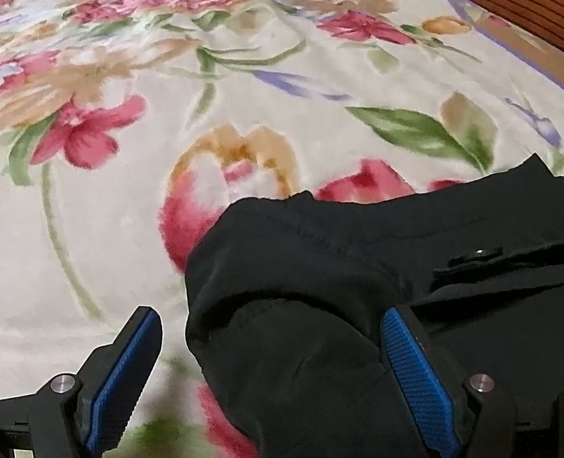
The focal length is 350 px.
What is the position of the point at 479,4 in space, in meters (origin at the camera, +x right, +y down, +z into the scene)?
(0.507, -0.561, 0.663)

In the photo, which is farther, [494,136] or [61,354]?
[494,136]

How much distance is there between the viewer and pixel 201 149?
0.218m

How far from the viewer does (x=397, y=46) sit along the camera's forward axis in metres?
0.374

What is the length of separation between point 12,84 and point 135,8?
306 millimetres

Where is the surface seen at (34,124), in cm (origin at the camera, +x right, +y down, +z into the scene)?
(-20.3, -8.6, 23.1)

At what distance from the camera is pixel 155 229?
17.2 centimetres

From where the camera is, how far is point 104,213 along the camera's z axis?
0.576ft

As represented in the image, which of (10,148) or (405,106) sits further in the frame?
(405,106)

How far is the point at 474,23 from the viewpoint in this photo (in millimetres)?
446

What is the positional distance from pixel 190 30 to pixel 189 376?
38.8cm

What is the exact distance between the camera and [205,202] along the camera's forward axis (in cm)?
18.7

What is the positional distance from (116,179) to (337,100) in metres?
0.180

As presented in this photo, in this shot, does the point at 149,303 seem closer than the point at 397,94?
Yes

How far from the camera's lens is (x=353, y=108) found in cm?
26.7

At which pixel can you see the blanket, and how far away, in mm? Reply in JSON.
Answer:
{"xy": [62, 158], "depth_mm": 204}

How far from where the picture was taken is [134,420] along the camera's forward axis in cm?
10.9

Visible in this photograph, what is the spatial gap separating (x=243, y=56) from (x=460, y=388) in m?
0.334
